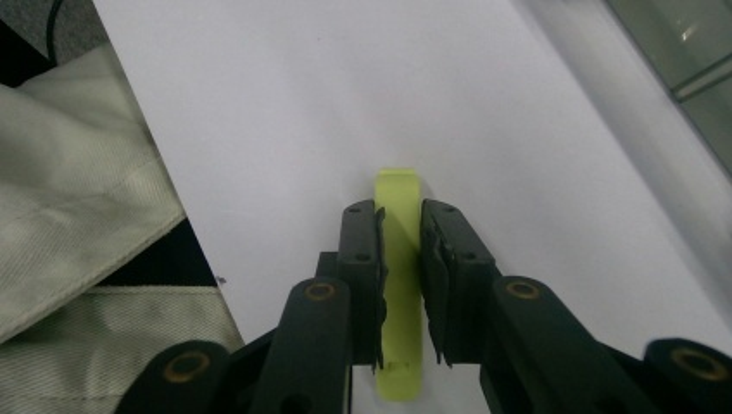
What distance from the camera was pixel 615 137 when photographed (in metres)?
0.119

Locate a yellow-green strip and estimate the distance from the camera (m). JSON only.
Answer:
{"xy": [397, 259], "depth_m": 0.092}

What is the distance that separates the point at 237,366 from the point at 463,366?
0.067 meters

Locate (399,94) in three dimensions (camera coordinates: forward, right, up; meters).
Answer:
(0.125, 0.011, 0.038)

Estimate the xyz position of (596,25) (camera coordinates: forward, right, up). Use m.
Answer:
(0.124, 0.077, 0.061)

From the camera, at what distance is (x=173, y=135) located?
0.424 ft

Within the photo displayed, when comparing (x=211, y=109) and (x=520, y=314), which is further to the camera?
(x=211, y=109)

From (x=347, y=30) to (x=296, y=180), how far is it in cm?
5.5

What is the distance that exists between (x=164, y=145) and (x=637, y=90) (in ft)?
0.520

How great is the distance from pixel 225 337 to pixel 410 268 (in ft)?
0.281

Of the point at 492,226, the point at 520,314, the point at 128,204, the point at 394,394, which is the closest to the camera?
the point at 520,314

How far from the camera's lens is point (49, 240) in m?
0.129

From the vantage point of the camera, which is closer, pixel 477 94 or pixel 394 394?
pixel 394 394

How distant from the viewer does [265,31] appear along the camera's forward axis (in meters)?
0.132

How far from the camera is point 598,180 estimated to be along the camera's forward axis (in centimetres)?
11.8

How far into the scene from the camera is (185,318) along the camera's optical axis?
0.464 feet

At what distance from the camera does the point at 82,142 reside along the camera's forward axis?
17.5 centimetres

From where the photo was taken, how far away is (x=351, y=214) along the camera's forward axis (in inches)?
3.62
